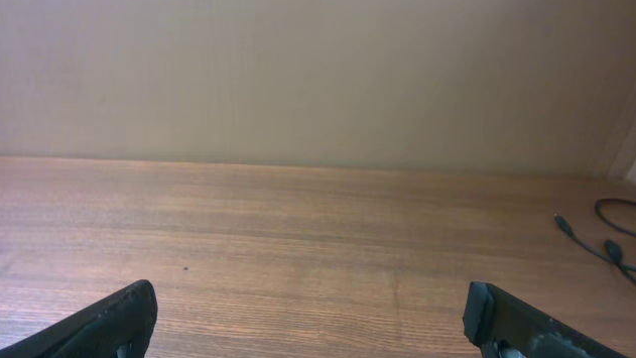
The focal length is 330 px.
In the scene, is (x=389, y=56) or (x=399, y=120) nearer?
(x=389, y=56)

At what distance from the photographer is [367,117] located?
23.88 inches

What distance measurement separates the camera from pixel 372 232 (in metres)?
0.447

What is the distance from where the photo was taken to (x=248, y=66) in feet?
1.897

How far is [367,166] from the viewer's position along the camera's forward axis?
2.133ft

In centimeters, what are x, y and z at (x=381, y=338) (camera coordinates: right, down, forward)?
(5.8, 14.6, 29.8)

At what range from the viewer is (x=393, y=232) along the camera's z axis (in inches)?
17.62

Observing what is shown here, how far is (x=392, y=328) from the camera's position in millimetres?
308

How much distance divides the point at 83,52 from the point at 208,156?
0.935 ft

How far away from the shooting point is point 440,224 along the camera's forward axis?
0.467m

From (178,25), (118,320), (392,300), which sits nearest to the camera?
(118,320)

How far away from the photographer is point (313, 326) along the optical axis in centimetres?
30.9

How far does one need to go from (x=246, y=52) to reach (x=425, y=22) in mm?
305

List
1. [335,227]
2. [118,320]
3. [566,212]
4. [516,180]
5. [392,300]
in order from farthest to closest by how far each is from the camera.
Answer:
1. [516,180]
2. [566,212]
3. [335,227]
4. [392,300]
5. [118,320]

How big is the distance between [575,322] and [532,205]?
0.242 meters

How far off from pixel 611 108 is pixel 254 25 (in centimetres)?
63.8

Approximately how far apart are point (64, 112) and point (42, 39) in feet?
0.435

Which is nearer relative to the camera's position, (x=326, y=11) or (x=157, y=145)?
(x=326, y=11)

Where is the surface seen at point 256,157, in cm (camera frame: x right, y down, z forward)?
(-12.3, -4.3, 65.6)

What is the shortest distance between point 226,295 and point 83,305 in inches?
5.64

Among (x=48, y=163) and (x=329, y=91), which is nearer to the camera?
(x=329, y=91)

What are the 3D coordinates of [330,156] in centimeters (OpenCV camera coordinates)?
(2.4, -4.4, 64.6)

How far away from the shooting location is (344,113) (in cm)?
60.6
